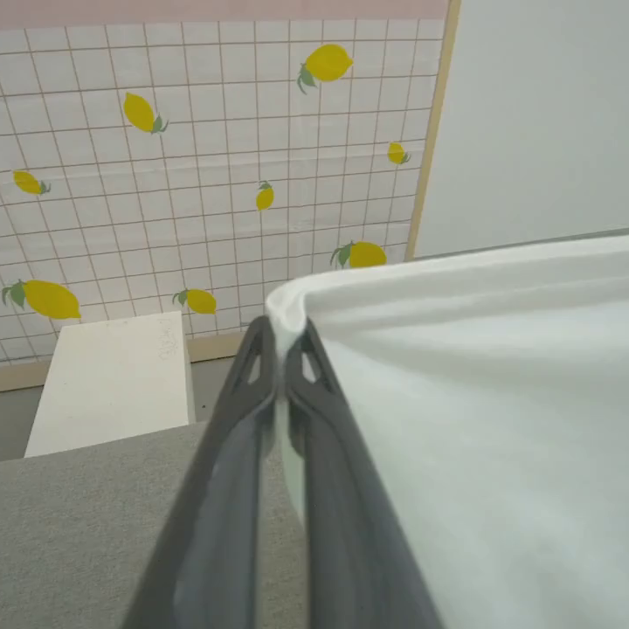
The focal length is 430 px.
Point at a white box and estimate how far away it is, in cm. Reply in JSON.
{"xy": [110, 383], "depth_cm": 69.4}
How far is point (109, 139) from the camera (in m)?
0.640
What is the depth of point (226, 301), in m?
0.855
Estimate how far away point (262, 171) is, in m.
0.719
